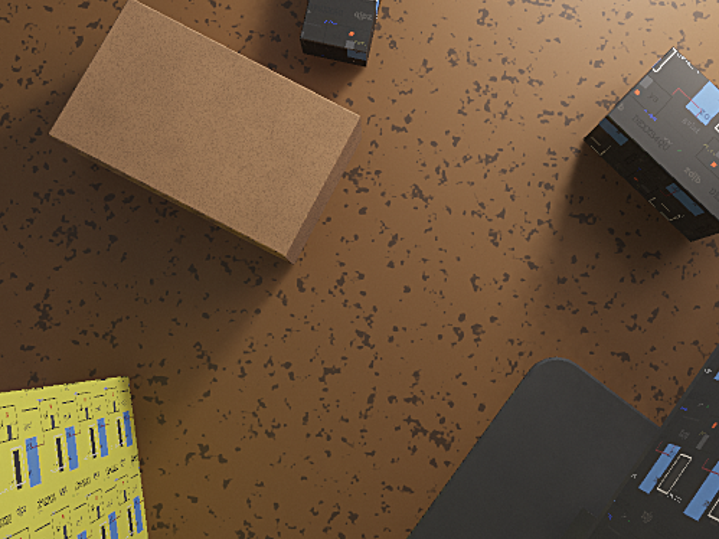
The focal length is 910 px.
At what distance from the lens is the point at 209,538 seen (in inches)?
26.97

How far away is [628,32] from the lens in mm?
709

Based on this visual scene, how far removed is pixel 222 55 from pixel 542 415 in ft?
1.145

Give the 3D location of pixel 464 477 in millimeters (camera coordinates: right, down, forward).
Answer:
(78, 153, 675)

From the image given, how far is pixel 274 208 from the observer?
24.86 inches

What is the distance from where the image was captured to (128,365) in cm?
69.6

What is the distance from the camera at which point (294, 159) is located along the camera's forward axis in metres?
0.634

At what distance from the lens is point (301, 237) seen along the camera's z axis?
0.661 m

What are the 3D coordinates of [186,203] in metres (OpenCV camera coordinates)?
(-0.117, -0.045, 0.633)

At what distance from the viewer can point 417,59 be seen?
711mm

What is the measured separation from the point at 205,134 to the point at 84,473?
23.2 cm

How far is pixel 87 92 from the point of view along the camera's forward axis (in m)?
0.640

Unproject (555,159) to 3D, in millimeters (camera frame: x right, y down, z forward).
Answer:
(153, -86, 702)

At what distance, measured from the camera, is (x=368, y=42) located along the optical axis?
2.218 ft
